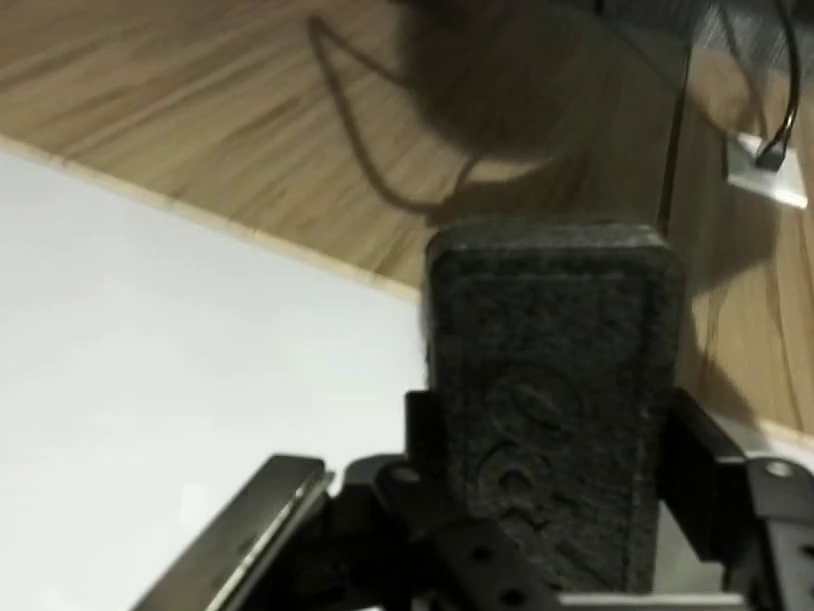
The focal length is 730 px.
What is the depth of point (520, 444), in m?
0.160
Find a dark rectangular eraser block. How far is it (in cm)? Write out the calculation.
Position in the image: (553, 344)
Endpoints: (442, 406), (665, 406)
Span in pixels = 665 - 442 = 223 px
Real span ≈ 4.8 cm
Distance = focal length × real span / span in pixels = 730 × 4.8 / 223 = 15.7 cm
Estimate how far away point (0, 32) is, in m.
0.686
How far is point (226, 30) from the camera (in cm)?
80.6
